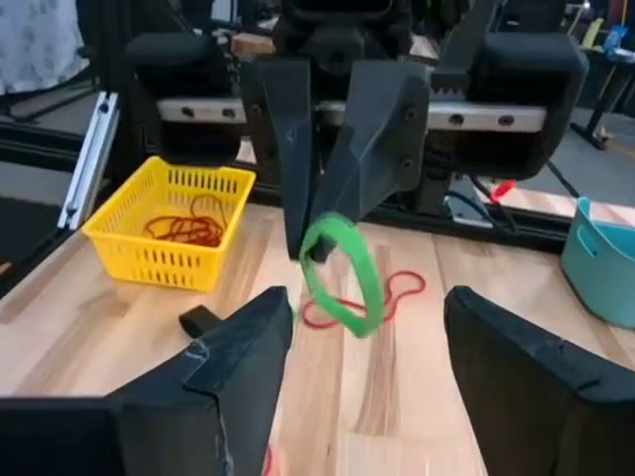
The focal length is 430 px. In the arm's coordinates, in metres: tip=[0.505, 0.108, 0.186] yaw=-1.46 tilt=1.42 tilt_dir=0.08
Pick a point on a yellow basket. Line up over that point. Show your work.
Yellow basket: at (164, 189)
Where the gripper would land: below the picture
Offset right in the picture ≈ -0.171 m
Offset up in the picture ≈ 0.340 m
Picture right, in the arm's axes = (cos(yaw), sin(yaw)) = (cos(-1.46), sin(-1.46)) = (0.111, -0.994)
Picture up, in the arm's axes = (-sin(yaw), cos(yaw)) = (0.994, 0.111)
Move = offset right × picture right + offset up × picture up = -0.171 × (0.111, -0.994) + 0.340 × (0.994, 0.111) = (0.319, 0.208) m
Target = tip + move = (0.505, 0.108) + (0.319, 0.208) = (0.824, 0.316) m
Length of the move = √(0.319² + 0.208²) = 0.381 m
Lined up before the move (within 0.02 m)? 0.381 ≥ 0.02, so no
